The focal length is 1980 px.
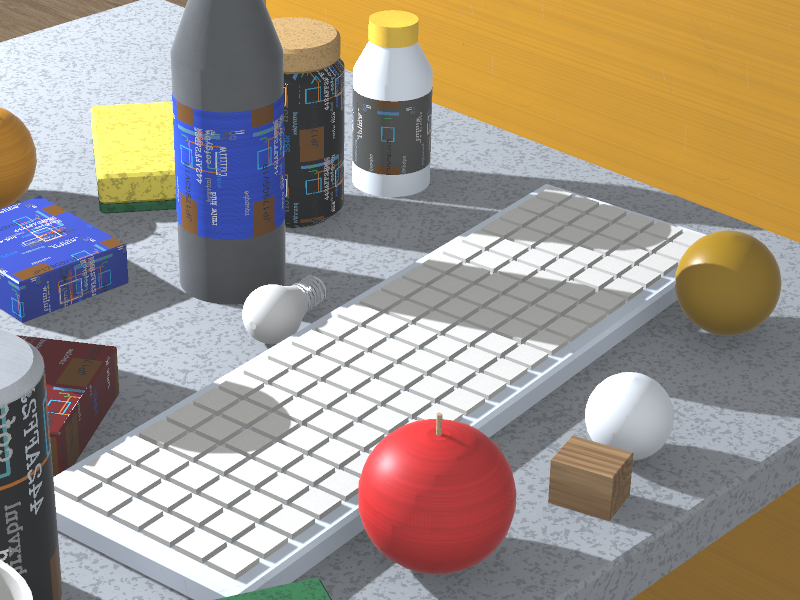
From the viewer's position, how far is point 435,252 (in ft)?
3.697

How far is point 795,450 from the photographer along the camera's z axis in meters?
0.984

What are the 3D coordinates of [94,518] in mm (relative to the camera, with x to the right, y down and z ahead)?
(-137, 98, 889)

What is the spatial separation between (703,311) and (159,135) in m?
0.379

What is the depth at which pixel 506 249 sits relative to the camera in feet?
3.691

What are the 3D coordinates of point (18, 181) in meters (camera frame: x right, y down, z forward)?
(-0.226, -0.070, 1.172)

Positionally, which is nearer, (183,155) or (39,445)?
(39,445)

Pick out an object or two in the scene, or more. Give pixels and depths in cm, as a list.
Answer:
- bulb (281, 308): 104.1 cm
- keyboard (360, 377): 99.7 cm

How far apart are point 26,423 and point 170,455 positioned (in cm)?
14.9

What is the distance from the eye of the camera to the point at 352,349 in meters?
1.021

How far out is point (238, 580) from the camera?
85.0cm

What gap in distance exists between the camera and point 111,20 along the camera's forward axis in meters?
1.488

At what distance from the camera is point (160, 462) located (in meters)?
0.925

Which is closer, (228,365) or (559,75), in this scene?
(228,365)

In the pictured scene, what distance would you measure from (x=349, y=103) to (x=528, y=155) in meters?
0.144

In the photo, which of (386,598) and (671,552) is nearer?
(386,598)

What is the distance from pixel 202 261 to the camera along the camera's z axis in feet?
3.572

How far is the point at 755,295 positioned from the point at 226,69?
0.302 m
